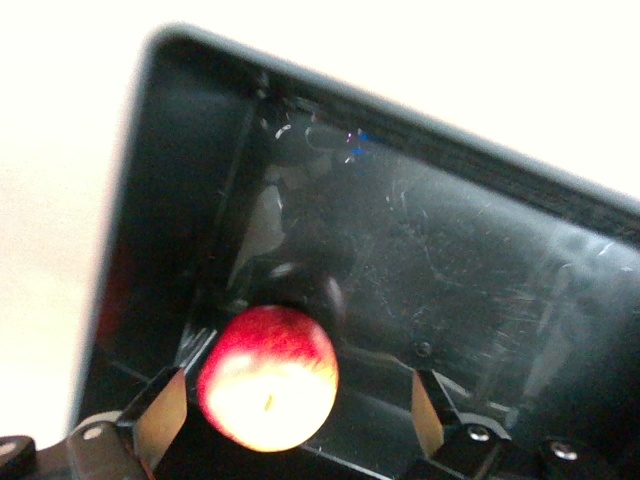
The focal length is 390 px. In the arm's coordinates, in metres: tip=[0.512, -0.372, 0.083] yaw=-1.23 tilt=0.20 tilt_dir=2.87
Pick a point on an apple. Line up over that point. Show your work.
Apple: pixel (267, 380)
Going straight down, the gripper lands at: (311, 345)
Error right in the picture ≈ -0.019 m
Error up in the picture ≈ -0.009 m
Picture right, in the arm's axes = (cos(yaw), sin(yaw)) = (cos(-1.23), sin(-1.23)) = (0.334, -0.942)
Picture up, in the arm's axes = (-sin(yaw), cos(yaw)) = (0.942, 0.334)
Move = error right × picture right + error up × picture up = -0.019 × (0.334, -0.942) + (-0.009) × (0.942, 0.334) = (-0.015, 0.015) m
Goal = tip + move = (0.512, -0.372) + (-0.015, 0.015) = (0.497, -0.357) m
Distance to move = √((-0.015)² + 0.015²) = 0.021 m
Lined up before moving (within 0.02 m)? 0.021 ≥ 0.02, so no
